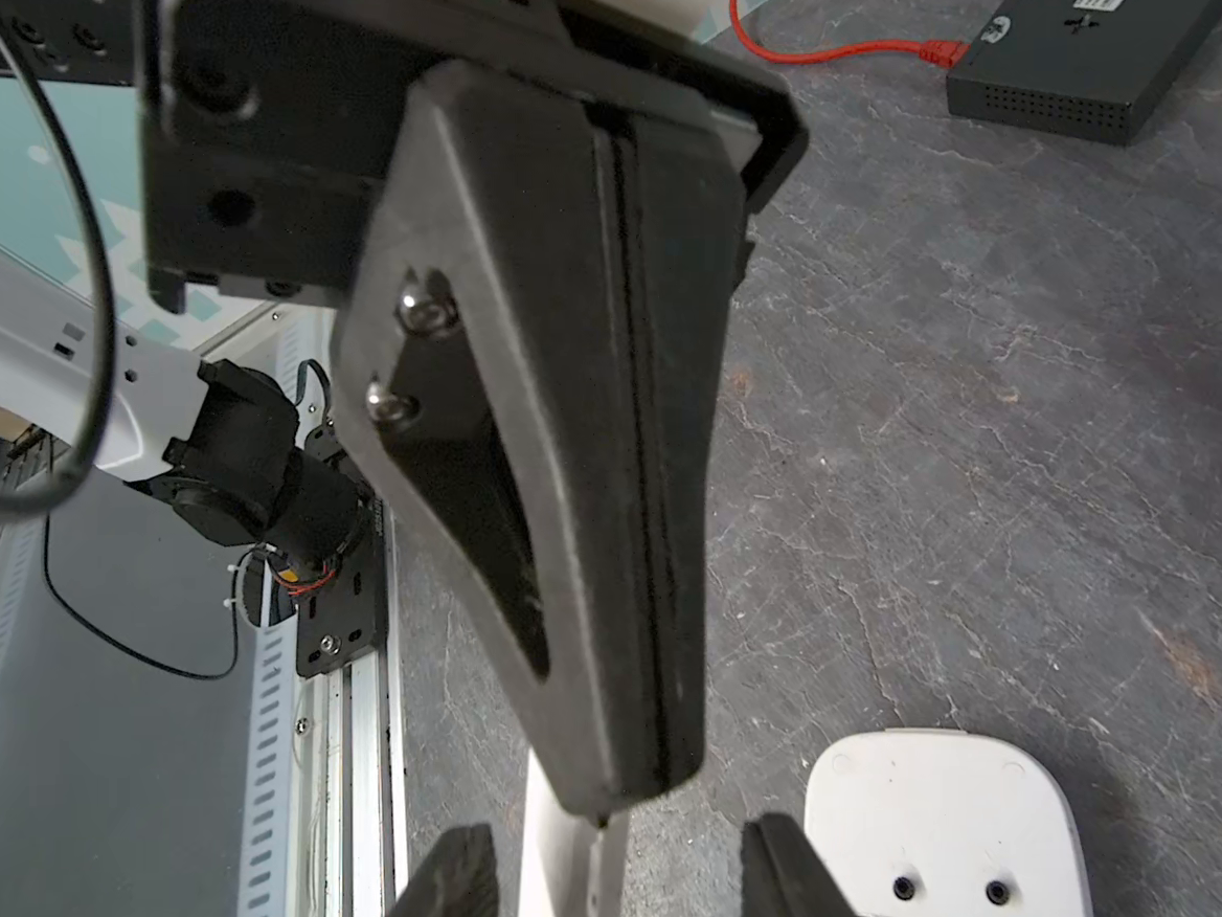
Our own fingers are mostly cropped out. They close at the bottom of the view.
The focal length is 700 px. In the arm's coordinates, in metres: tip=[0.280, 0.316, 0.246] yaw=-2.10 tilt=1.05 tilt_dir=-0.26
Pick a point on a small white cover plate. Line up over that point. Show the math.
Small white cover plate: pixel (552, 903)
Going straight down, the gripper lands at: (621, 879)
Offset right in the image ≈ -0.012 m
Offset up in the image ≈ -0.002 m
Image right, in the arm's axes = (cos(yaw), sin(yaw)) = (cos(-2.10), sin(-2.10)) = (-0.505, -0.863)
Image up, in the arm's axes = (-sin(yaw), cos(yaw)) = (0.863, -0.505)
Move = offset right · image right + offset up · image up = -0.012 · (-0.505, -0.863) + (-0.002) · (0.863, -0.505) = (0.004, 0.011) m
New position = tip + move = (0.280, 0.316) + (0.004, 0.011) = (0.284, 0.327) m
Distance to move = √(0.004² + 0.011²) = 0.012 m
Already lined up (within 0.02 m)? 0.012 < 0.02, so yes
